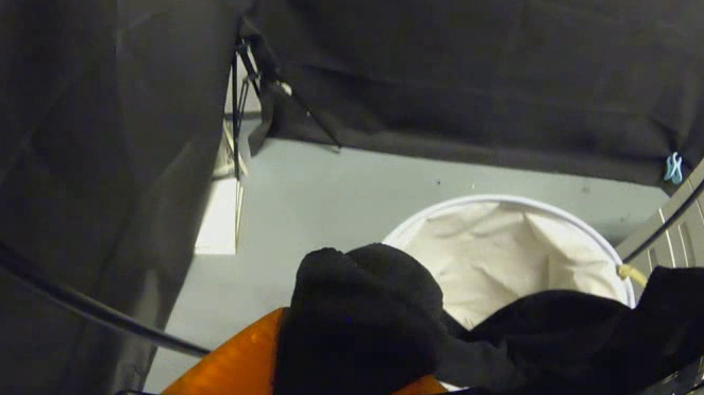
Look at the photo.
Q1. The spot at 87,18 or the grey floor located at 325,200: which one is nearer the camera? Tell me briefly.
A1. Looks like the spot at 87,18.

Q2. What is the true 3D distance from the spot at 222,97 to the grey floor located at 325,200? Tell me briefly.
A2. Around 0.468 metres, point to point.

Q3. What is the Euclidean distance between the spot at 442,170 and the spot at 87,18? Answer in a sentence.
A3. It comes to 1.096 metres.

Q4. How much is the distance from the spot at 316,18 to the spot at 466,91? Answer in a sentence.
A4. They're about 0.491 metres apart.

Q5. I'd like to know which is nearer the camera: the spot at 466,91 or the spot at 316,18. Tell me briefly.
A5. the spot at 316,18

Q6. Where along the depth axis is the spot at 70,152, counting from the camera? Tell me briefly.
A6. Depth: 0.455 metres.

Q7. Give me the depth of the spot at 442,170. Answer in a sentence.
A7. Its depth is about 1.110 metres.

